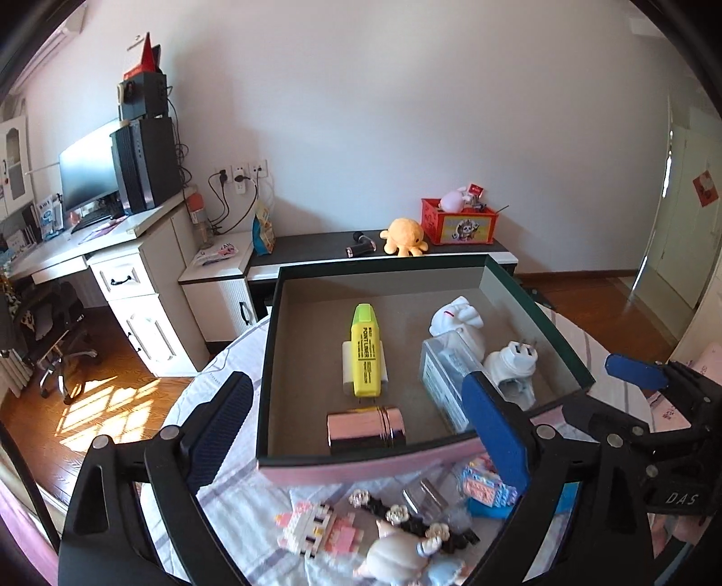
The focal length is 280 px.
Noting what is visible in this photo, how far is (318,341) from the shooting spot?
0.30 m

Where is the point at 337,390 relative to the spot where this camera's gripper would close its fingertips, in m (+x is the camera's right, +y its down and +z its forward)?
(-0.016, 0.052, 0.117)

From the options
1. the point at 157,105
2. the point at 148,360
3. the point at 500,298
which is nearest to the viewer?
the point at 500,298

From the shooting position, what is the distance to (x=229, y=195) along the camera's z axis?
114.2cm

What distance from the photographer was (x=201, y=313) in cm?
106.6

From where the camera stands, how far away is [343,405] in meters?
0.23

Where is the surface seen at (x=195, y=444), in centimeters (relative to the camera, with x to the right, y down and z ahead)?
(-4.5, 4.1, 6.1)

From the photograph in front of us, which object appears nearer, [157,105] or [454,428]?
[454,428]

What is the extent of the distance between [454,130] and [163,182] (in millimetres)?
1321

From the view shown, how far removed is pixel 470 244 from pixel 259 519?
1.31m

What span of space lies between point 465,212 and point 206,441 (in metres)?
1.29

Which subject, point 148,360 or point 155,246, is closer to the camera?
point 155,246

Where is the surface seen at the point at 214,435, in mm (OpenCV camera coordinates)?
(-44, 43, 71)

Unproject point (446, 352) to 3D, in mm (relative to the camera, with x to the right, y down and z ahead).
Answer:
(71, 43, 207)

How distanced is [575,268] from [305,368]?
90.96 inches

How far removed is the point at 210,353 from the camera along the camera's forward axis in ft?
3.94

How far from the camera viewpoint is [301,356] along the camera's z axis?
0.921 ft

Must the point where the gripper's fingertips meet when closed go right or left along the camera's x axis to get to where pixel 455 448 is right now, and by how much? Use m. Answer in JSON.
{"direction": "right", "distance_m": 0.068}

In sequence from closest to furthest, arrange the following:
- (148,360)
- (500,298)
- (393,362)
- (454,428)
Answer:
(454,428) < (393,362) < (500,298) < (148,360)

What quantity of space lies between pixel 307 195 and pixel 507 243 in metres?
1.19

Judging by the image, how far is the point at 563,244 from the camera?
154.5cm

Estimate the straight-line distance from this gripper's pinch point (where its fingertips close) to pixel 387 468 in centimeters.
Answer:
8.9

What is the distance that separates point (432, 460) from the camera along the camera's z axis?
0.542 feet

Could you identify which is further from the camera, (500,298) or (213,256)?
(213,256)

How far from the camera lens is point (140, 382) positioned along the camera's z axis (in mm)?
1021

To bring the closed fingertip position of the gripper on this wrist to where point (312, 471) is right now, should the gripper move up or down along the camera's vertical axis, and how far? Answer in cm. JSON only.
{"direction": "down", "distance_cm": 7.6}
